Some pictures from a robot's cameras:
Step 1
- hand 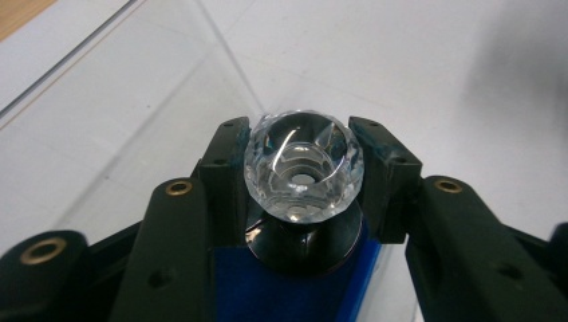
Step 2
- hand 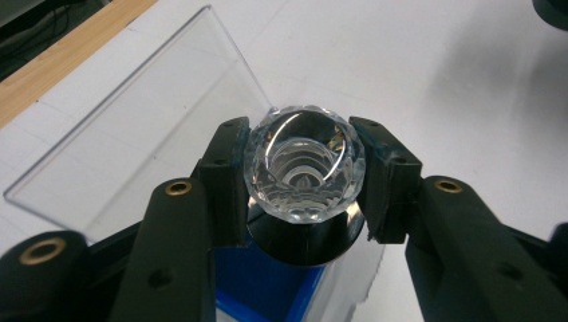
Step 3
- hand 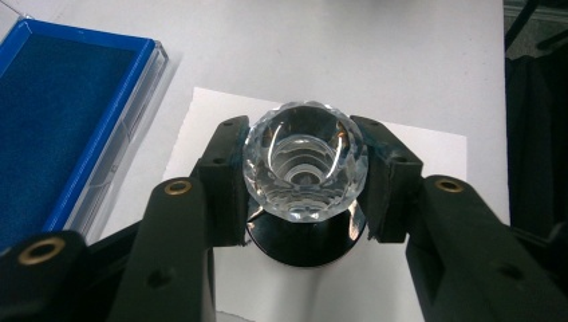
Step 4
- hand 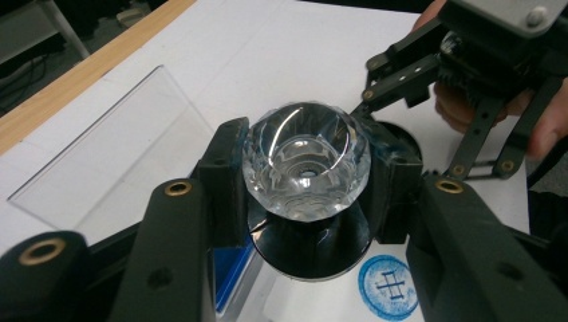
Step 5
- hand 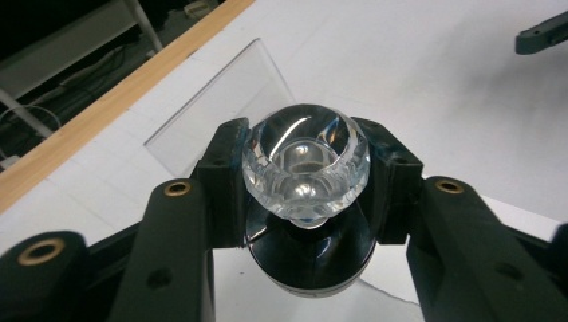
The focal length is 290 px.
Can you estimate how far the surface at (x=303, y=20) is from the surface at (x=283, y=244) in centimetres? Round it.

~42 centimeters

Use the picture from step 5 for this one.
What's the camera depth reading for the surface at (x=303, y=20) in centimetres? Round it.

~44 centimeters

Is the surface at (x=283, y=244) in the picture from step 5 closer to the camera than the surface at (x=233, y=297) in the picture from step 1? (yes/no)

yes

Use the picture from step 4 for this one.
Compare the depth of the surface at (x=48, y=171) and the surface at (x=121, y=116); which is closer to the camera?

the surface at (x=48, y=171)

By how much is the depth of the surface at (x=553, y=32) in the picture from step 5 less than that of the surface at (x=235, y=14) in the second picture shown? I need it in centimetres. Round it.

11 centimeters

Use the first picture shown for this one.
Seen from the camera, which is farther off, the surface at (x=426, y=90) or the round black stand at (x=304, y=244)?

the surface at (x=426, y=90)

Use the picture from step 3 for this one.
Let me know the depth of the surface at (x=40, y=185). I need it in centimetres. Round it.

~13 centimeters

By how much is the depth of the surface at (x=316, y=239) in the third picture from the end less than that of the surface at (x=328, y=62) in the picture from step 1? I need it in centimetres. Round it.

10 centimeters

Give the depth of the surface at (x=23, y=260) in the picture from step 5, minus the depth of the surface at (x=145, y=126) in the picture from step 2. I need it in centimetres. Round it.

-13 centimeters

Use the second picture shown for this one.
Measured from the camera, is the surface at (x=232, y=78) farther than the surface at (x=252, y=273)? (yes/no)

yes

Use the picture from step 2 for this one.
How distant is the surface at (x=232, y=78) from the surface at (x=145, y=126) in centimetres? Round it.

~9 centimeters

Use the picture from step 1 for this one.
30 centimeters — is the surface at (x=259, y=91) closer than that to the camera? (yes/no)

yes

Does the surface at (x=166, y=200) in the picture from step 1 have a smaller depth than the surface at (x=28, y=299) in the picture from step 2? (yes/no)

no

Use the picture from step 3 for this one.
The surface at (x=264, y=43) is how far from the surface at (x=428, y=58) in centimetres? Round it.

~9 centimeters

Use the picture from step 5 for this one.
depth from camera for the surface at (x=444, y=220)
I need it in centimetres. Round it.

~7 centimeters

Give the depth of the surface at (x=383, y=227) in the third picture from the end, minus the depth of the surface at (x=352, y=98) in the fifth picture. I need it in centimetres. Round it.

-24 centimeters

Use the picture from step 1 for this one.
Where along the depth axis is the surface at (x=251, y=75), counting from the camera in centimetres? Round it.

~20 centimeters

